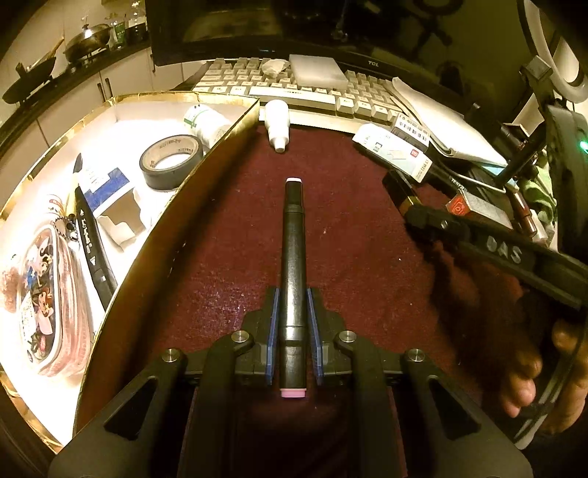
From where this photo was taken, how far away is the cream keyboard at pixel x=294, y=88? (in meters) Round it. 0.24m
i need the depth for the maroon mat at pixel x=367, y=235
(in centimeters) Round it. 16cm
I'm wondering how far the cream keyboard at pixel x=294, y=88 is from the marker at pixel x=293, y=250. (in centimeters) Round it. 22cm
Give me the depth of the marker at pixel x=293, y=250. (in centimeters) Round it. 13cm
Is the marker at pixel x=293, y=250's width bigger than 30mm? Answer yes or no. No
